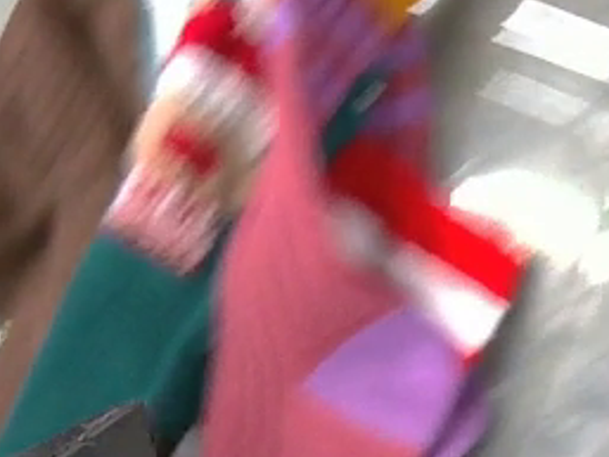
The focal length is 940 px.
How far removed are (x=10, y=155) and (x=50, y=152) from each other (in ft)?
0.04

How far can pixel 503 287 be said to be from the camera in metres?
0.29

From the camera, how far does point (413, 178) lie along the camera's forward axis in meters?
0.31

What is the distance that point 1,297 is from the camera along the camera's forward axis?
379 mm

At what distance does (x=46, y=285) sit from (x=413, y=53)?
0.16 meters

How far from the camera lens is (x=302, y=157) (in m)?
0.26

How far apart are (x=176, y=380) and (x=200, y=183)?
0.06 meters

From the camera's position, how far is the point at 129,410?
0.14 meters

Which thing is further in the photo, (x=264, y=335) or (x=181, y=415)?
(x=181, y=415)

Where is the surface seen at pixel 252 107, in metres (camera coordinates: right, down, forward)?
(-0.016, -0.039, 0.316)

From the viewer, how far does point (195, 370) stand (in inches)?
12.17

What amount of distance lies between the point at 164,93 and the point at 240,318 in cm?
7.7

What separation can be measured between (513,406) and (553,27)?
5.18 inches

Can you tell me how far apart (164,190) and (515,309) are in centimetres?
12.1

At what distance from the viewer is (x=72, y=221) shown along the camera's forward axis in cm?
36.4

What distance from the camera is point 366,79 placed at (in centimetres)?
31.8

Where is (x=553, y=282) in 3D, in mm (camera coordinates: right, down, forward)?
(83, 18, 305)

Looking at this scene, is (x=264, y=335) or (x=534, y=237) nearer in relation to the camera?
(x=264, y=335)

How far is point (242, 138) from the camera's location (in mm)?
315

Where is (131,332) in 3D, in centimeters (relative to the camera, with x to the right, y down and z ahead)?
(-5.4, 3.4, 30.7)
